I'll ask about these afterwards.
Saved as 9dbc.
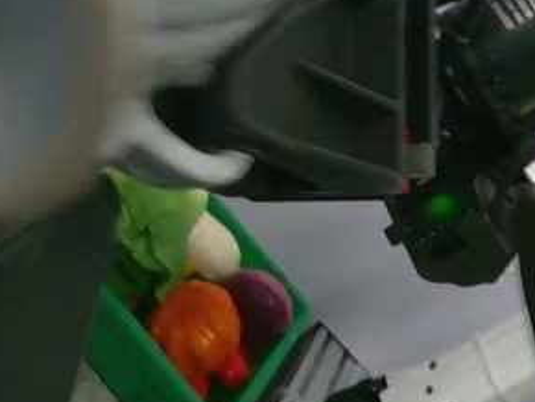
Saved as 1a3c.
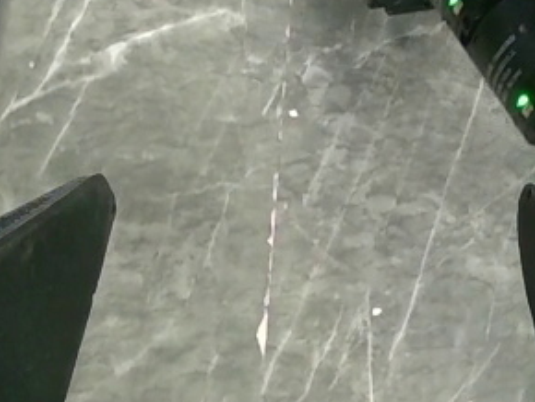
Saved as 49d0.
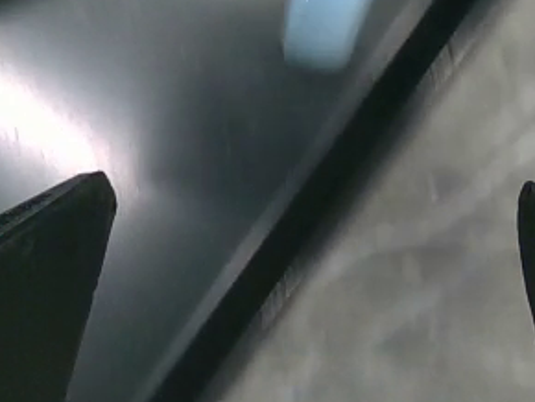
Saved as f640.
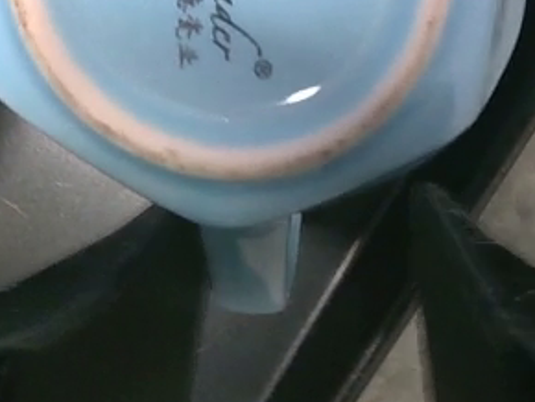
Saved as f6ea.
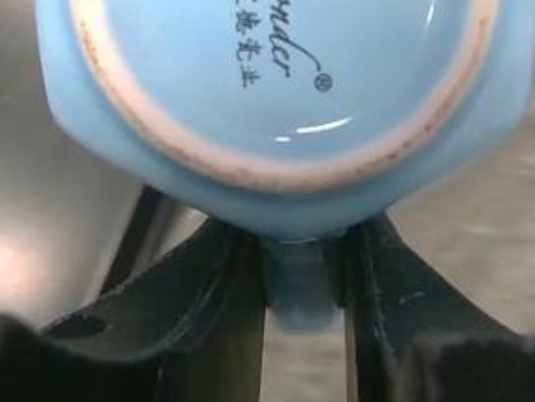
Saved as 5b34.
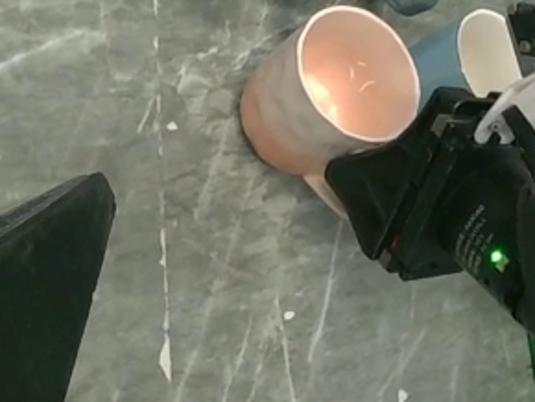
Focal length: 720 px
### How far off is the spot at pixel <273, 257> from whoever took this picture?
0.483m

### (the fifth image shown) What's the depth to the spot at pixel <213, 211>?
0.088m

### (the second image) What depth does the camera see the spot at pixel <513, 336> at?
0.553m

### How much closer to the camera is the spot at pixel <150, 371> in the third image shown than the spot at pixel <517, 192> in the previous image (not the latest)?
0.094m

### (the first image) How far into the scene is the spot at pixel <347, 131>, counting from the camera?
0.190m

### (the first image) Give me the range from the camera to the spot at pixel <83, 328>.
0.142m

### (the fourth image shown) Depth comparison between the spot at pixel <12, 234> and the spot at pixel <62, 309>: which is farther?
the spot at pixel <12, 234>

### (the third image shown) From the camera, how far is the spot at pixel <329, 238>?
0.241m

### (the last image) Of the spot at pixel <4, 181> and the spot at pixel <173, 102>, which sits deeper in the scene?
the spot at pixel <173, 102>

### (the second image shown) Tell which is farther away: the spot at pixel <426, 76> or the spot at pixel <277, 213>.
the spot at pixel <426, 76>

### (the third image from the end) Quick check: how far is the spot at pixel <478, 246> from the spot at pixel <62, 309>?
0.058m

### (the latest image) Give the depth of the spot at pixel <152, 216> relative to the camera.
0.444m

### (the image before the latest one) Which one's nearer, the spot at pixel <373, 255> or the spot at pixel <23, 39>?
the spot at pixel <373, 255>

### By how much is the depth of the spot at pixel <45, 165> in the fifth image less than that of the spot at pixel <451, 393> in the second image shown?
0.190m

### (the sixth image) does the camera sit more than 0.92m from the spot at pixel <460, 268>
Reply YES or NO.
NO

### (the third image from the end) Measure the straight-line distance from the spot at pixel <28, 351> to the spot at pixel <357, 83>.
0.041m

